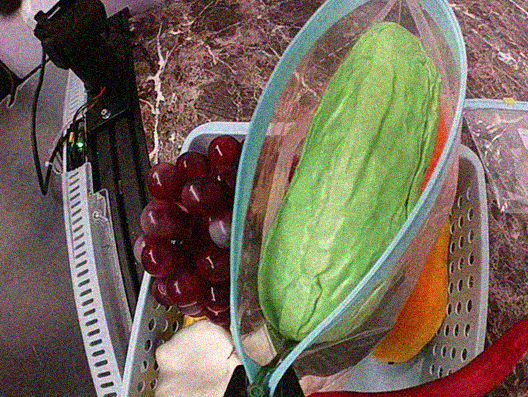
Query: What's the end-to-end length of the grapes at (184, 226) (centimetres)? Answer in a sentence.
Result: The estimated length of the grapes at (184, 226) is 2.7cm.
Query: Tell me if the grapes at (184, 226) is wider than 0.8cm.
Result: Yep
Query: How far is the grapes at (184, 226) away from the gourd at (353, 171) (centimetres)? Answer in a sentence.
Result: A straight line from the grapes at (184, 226) to the gourd at (353, 171) would be 10.3cm long.
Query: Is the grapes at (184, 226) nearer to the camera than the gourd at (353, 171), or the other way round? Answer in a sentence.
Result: Between the gourd at (353, 171) and the grapes at (184, 226), the one that comes first in depth is the gourd.
